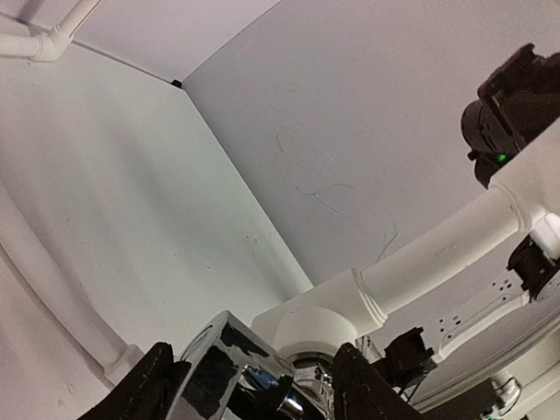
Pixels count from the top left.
range to the shiny faucet at pixel column 233, row 373 from gripper tips:
1 centimetre.
